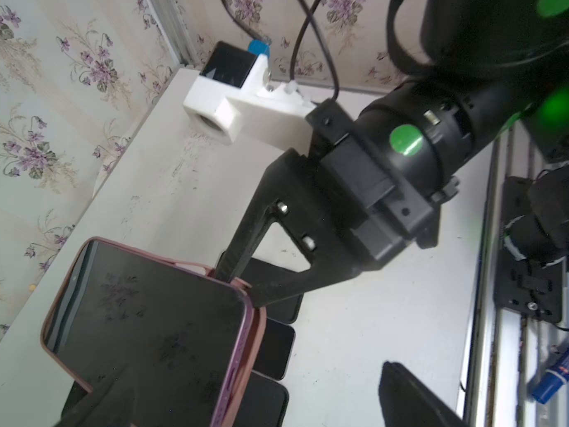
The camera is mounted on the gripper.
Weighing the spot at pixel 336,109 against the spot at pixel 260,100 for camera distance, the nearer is the spot at pixel 336,109.
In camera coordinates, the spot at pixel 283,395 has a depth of 377mm.
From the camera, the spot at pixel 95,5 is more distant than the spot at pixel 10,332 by 73mm.
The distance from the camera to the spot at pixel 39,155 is 495mm.
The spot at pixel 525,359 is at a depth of 375mm.
